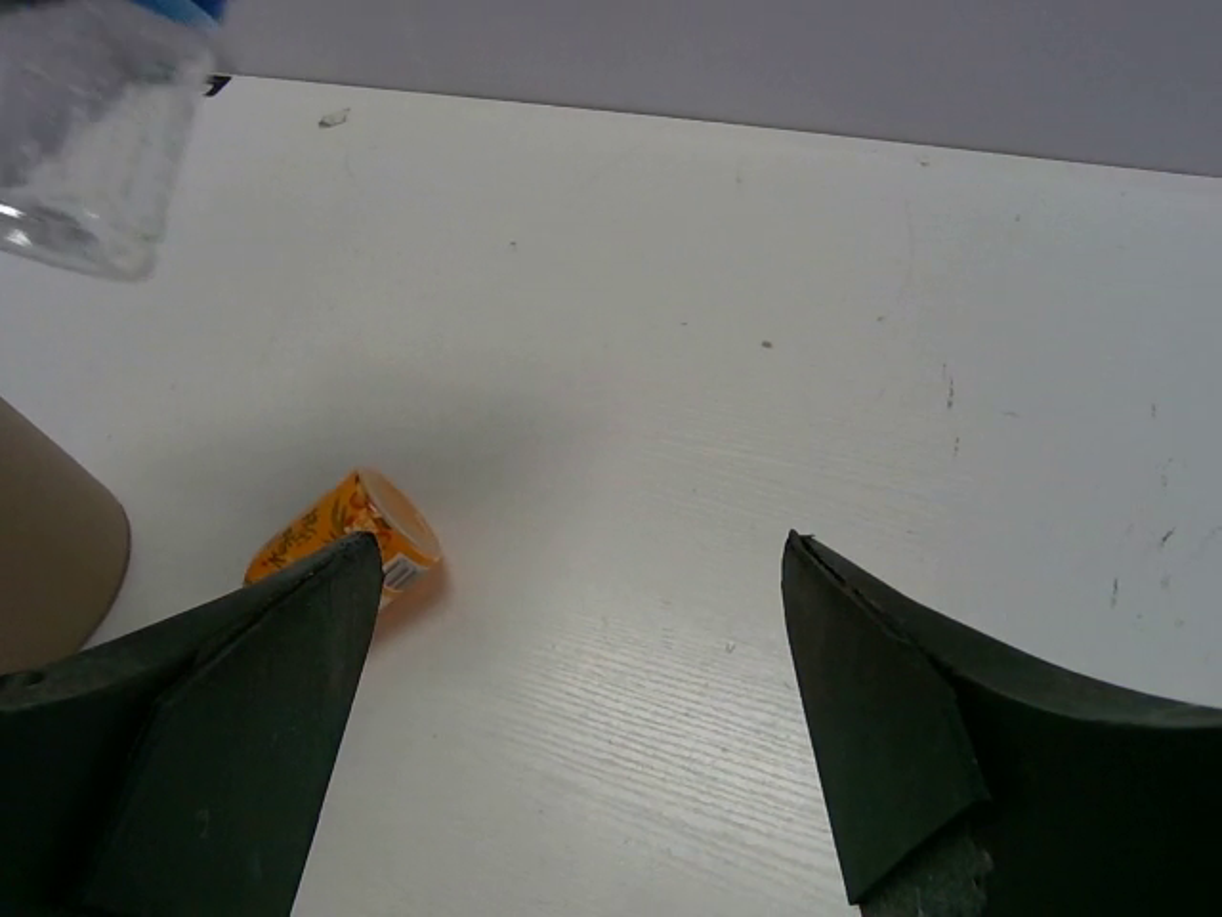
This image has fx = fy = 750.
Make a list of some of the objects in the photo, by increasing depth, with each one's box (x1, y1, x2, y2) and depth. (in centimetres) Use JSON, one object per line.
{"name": "orange cylindrical container", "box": [244, 468, 441, 606], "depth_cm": 35.4}
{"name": "beige rounded object", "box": [0, 399, 130, 674], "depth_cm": 40.4}

